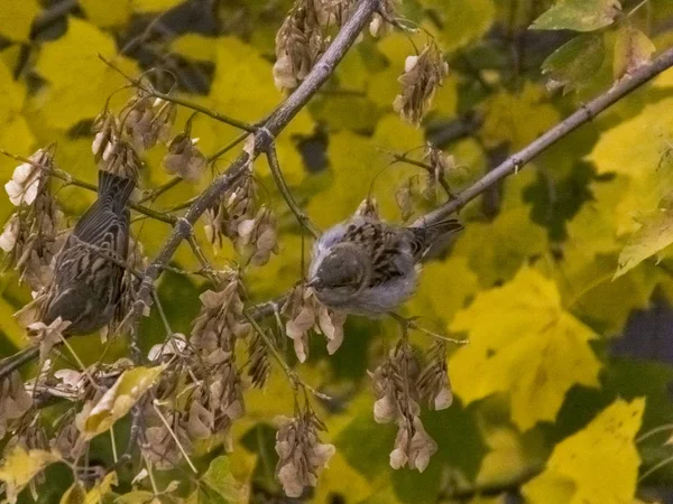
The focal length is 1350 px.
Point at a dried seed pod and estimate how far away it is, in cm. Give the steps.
Position in the image: (301, 451)
Edge pixels: (296, 496), (306, 407)
Apparent size = sqrt((306 - 296)^2 + (496 - 407)^2) = 90 px
Real size ≈ 6.8 cm
Depth = focal length * real size / apparent size = 1350 * 6.8 / 90 = 102.0 cm
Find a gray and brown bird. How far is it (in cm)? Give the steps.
Position in the image: (92, 261)
Edge pixels: (70, 333), (119, 176)
Apparent size = sqrt((119 - 70)^2 + (333 - 176)^2) = 164 px
Real size ≈ 12.9 cm
Depth = focal length * real size / apparent size = 1350 * 12.9 / 164 = 106.2 cm
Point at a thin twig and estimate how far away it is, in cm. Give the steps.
Position in the image: (181, 100)
Edge pixels: (98, 56), (252, 132)
Apparent size = sqrt((252 - 98)^2 + (132 - 56)^2) = 172 px
Real size ≈ 12.9 cm
Depth = focal length * real size / apparent size = 1350 * 12.9 / 172 = 101.2 cm
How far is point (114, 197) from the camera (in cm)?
111.0
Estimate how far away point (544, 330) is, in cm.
144.6
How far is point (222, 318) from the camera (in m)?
0.995
